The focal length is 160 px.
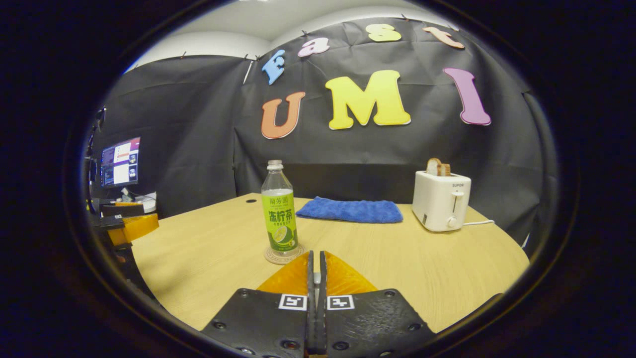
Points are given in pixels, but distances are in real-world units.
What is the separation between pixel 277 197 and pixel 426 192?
1.303ft

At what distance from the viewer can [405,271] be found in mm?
211

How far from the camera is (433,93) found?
0.406 m

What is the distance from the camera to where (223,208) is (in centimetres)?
62.8

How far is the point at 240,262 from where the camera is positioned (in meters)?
0.255

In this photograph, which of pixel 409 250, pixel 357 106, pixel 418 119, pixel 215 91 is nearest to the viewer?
pixel 409 250

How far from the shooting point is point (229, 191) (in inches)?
41.13

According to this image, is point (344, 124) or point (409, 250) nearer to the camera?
point (409, 250)

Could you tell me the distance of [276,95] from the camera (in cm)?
84.6

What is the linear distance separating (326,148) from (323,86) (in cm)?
39.6

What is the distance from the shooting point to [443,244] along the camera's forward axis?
0.844 ft

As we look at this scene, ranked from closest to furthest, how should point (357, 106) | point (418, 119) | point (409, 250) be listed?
point (409, 250)
point (418, 119)
point (357, 106)

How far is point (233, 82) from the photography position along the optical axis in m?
0.928

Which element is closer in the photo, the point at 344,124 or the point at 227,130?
the point at 344,124

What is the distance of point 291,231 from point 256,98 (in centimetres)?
112.4

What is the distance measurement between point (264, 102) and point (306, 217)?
911 mm

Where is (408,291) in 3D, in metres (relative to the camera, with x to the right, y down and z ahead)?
(0.134, 0.187, 0.159)

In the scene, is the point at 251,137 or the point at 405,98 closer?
the point at 405,98

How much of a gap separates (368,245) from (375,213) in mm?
189

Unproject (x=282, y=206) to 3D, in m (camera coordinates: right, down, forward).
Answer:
(-0.064, 0.043, 0.255)

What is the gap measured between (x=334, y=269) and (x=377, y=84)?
0.761 m

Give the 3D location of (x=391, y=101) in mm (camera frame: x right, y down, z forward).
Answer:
(295, -391, 527)

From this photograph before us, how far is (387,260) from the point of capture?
10.06 inches
